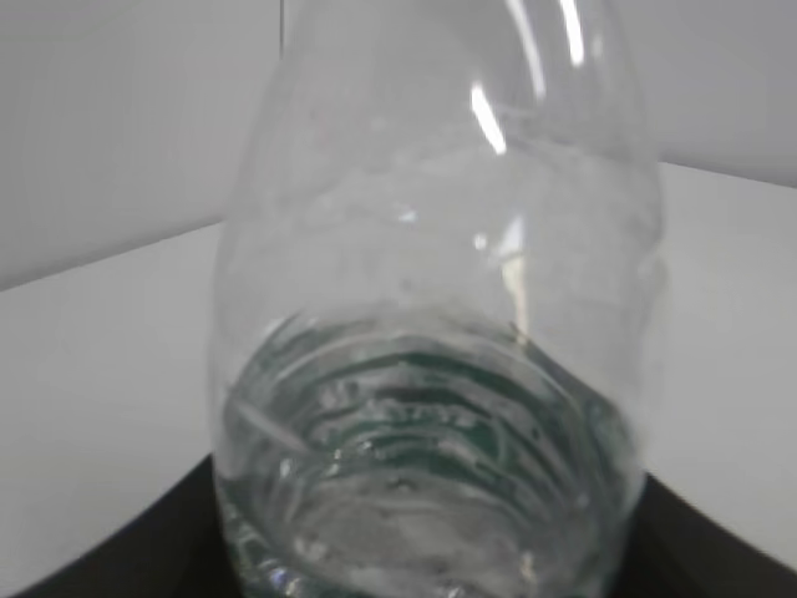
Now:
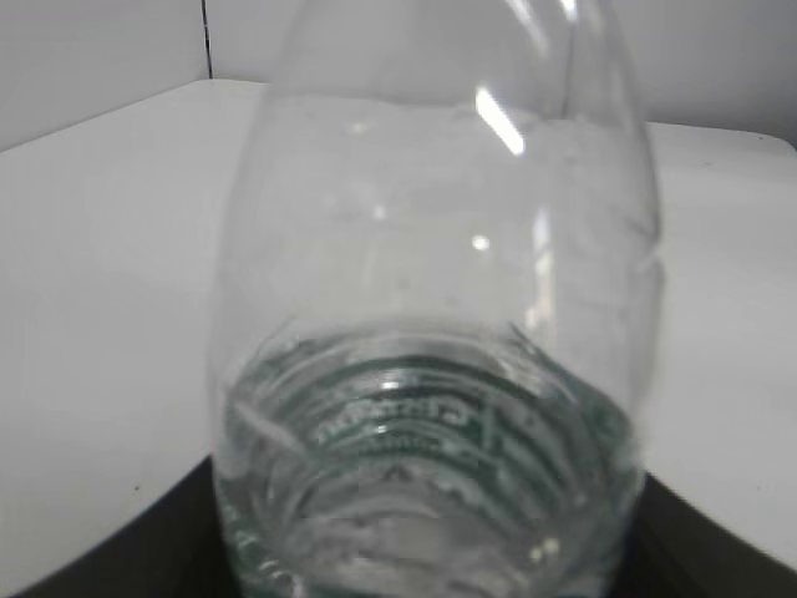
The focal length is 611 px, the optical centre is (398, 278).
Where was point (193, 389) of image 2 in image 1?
[624, 413]
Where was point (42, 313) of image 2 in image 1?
[462, 317]
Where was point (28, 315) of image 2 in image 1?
[451, 316]
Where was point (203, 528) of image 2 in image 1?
on the gripper
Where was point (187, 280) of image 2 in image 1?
[572, 314]
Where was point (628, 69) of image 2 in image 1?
out of view
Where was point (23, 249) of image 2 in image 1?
[423, 261]
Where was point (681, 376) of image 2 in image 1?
out of view
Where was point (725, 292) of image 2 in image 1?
out of view
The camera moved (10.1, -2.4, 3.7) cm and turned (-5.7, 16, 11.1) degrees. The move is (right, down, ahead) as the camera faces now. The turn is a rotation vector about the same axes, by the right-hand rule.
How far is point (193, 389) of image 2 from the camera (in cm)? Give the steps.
Match in image 1: (624, 413)
Lens distortion: small
Without the rotation = (624, 413) rotated by (5.7, -16, -11.1) degrees = (457, 317)
Shift in x = 457 - 193 = 264 px
Pixels from centre = 457 - 398 = 59 px
Depth = (focal length * move right - pixels from centre * move ahead) / shift = (611 * 10.1 - 59 * 3.7) / 264 = (6171.1 - 218.3) / 264 = 5952.8 / 264 = 22.5 cm
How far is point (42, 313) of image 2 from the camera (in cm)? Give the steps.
Match in image 1: (462, 317)
Lens distortion: small
Without the rotation = (462, 317) rotated by (5.7, -16, -11.1) degrees = (291, 260)
Shift in x = 291 - 42 = 249 px
Pixels from centre = 291 - 398 = -107 px
Depth = (focal length * move right - pixels from centre * move ahead) / shift = (611 * 10.1 - (-107) * 3.7) / 249 = (6171.1 - (-395.9)) / 249 = 6567 / 249 = 26.4 cm
